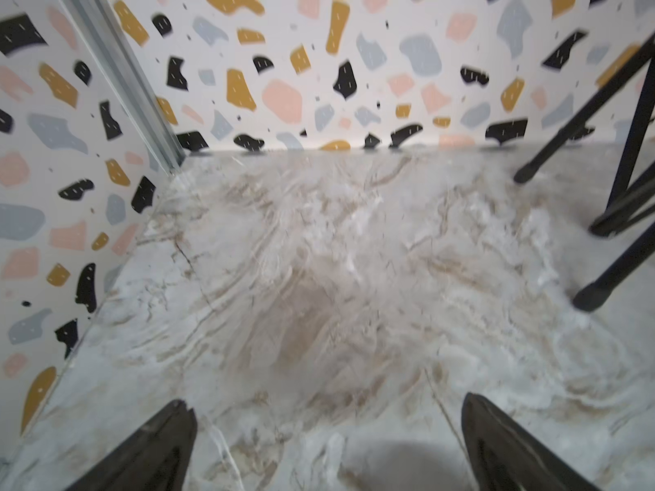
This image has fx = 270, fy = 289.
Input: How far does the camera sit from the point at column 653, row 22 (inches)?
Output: 12.6 inches
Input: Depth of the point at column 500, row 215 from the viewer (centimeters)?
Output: 32.2 centimeters
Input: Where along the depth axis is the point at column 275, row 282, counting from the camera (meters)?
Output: 0.287 meters
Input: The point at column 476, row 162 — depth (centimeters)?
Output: 38.2 centimeters
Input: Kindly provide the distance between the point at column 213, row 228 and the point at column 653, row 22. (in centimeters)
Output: 55.2 centimeters
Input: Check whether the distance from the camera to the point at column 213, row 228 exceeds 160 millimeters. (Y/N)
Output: Y
